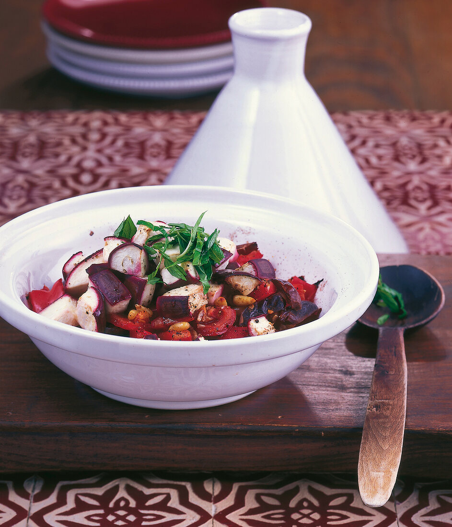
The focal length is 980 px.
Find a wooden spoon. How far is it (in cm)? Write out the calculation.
Position in the image: (391, 381)
Edge pixels: (368, 505), (412, 267)
Span in pixels = √((412 - 368)² + (505 - 267)²) = 242 px
Actual span ≈ 16.6 cm
Distance = focal length × actual span / span in pixels = 980 × 16.6 / 242 = 67.2 cm
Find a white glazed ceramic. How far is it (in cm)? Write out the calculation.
Position in the image: (281, 131)
Edge pixels: (230, 17), (378, 252)
Span in pixels = √((378 - 230)² + (252 - 17)²) = 278 px
Actual span ≈ 23.9 cm
Distance = focal length × actual span / span in pixels = 980 × 23.9 / 278 = 84.3 cm
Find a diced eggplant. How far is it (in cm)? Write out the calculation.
Position in the image: (181, 301)
Edge pixels: (157, 310), (206, 294)
Span in pixels = √((206 - 157)² + (310 - 294)²) = 52 px
Actual span ≈ 3.4 cm
Distance = focal length × actual span / span in pixels = 980 × 3.4 / 52 = 64.1 cm
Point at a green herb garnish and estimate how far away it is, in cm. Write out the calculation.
Position in the image: (188, 249)
Edge pixels: (136, 223), (221, 260)
Span in pixels = √((221 - 136)² + (260 - 223)²) = 93 px
Actual span ≈ 6.3 cm
Distance = focal length × actual span / span in pixels = 980 × 6.3 / 93 = 66.4 cm
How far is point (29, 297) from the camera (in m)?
0.685
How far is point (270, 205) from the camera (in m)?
0.761
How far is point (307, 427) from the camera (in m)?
0.659
